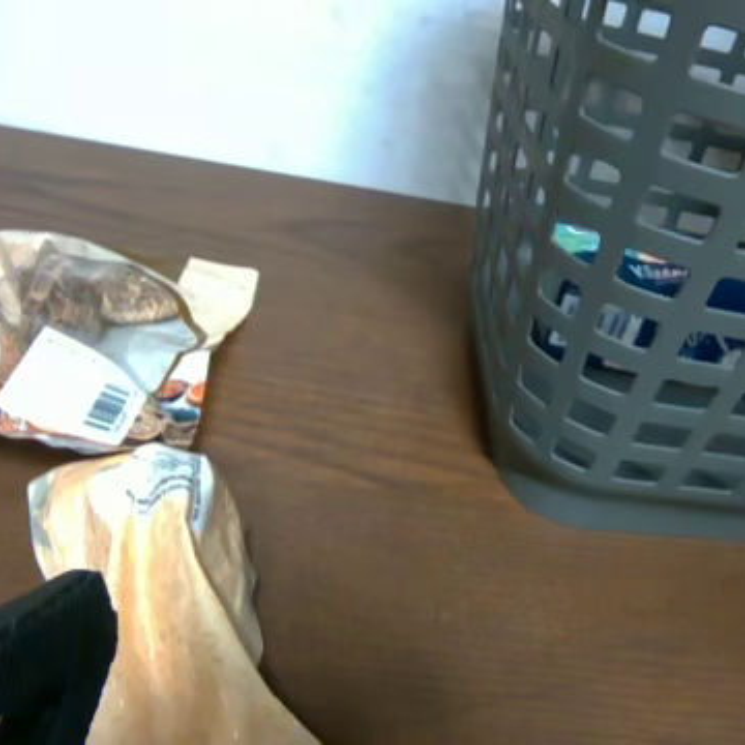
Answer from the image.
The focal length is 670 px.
Prompt: Where along the depth axis is the barcode label located at [69, 392], counting from the camera? Report lengths in millimetres. Just the number.
Response: 273

Prompt: Can you estimate how wide the barcode label located at [69, 392] actually is? Report lengths in millimetres. Just the number.
Response: 49

Prompt: What's the depth to the pale tan packet located at [133, 510]? Report lengths in millimetres. Just the number.
Response: 219

